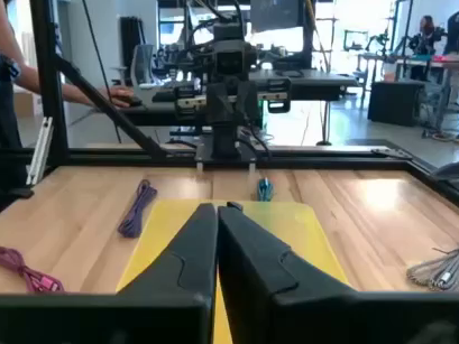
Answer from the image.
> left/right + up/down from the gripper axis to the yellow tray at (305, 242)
right 14 cm and down 21 cm
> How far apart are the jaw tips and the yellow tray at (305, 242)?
39 cm
